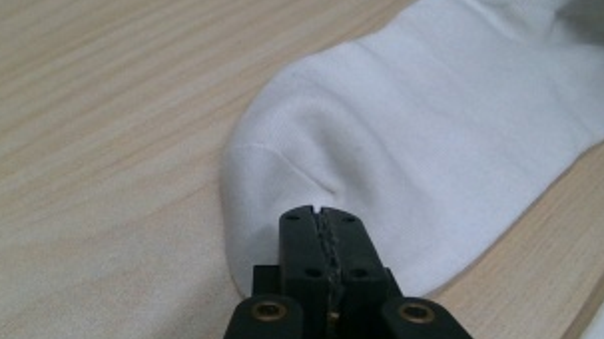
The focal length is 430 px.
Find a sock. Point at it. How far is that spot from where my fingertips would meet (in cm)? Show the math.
Where the fingertips would meet: at (318, 252), depth ≈ 11.4 cm
Sock: at (417, 128), depth ≈ 13.0 cm
Ahead = object depth - fingertip depth = 13.0 - 11.4 = 1.6 cm
Right of the fingertips ≈ 3.1 cm
Down from the fingertips ≈ -3.6 cm
Distance = √(ahead² + right² + down²) = √(1.6² + 3.1² + (-3.6)²) = 5.0 cm
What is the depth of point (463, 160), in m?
0.126
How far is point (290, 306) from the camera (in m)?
0.069
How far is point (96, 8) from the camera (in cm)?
15.5
